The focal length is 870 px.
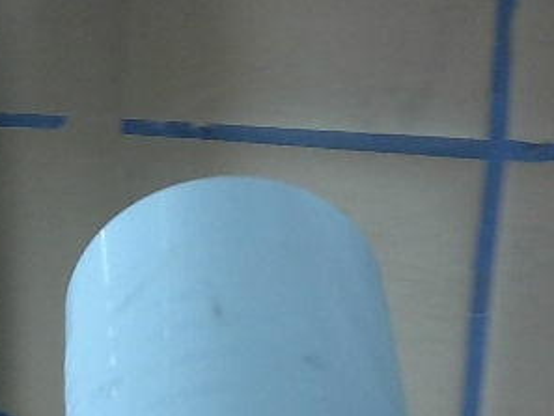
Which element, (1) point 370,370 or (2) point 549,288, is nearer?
(1) point 370,370

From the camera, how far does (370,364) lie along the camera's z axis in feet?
0.49

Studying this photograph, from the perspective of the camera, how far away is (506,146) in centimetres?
44.6

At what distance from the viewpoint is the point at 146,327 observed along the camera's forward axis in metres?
0.15

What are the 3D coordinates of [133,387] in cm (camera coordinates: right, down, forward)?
(-2.3, 2.9, 13.9)

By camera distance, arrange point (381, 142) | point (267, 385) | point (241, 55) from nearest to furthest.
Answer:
point (267, 385) < point (381, 142) < point (241, 55)

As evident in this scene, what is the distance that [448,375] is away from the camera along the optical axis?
46.9 centimetres

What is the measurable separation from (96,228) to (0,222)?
10.2 centimetres

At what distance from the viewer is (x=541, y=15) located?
1.423ft

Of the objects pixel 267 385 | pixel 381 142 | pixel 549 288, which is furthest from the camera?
pixel 381 142

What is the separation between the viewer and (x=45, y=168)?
623mm

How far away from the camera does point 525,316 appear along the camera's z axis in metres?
0.45

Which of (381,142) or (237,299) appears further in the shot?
(381,142)

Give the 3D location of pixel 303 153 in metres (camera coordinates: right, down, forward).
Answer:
(0.015, -0.031, 0.508)

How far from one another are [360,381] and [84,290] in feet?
0.19

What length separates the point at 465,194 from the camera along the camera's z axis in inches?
18.04

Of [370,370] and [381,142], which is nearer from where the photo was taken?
[370,370]

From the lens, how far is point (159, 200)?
16.6 centimetres

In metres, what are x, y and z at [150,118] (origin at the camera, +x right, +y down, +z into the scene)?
(-0.083, -0.058, 0.567)

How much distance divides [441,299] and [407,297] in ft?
0.06

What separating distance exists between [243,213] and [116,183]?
1.442ft

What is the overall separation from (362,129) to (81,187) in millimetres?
221
